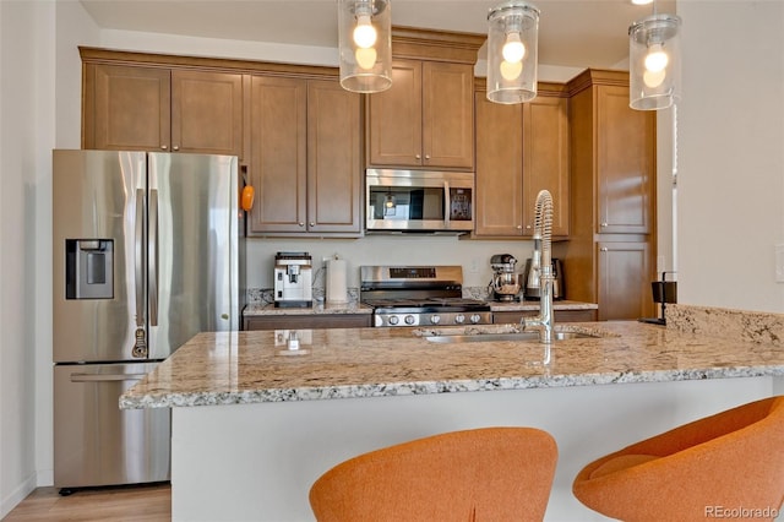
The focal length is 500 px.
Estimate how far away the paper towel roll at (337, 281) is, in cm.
350.8
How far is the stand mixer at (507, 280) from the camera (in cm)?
372.1
